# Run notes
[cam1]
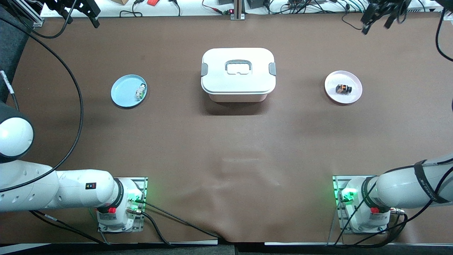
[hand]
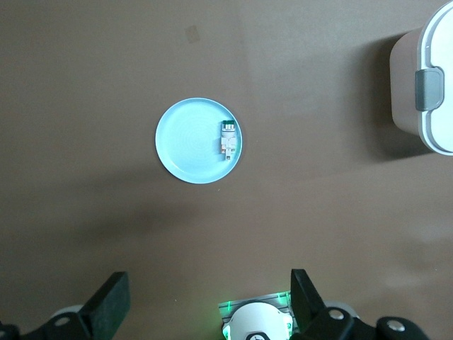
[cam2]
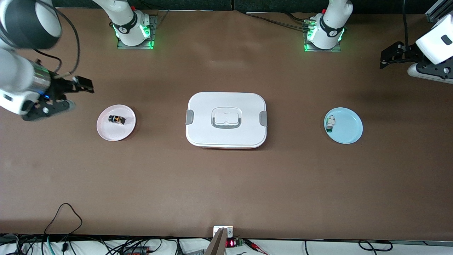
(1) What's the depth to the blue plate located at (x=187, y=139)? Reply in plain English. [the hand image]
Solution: Roughly 23.4 in from the viewpoint.
